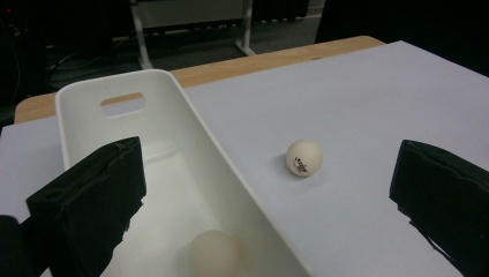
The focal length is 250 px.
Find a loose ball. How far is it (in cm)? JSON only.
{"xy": [303, 157], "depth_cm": 26.1}
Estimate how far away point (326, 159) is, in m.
0.306
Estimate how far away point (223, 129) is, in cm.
33.1
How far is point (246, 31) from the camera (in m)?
1.846
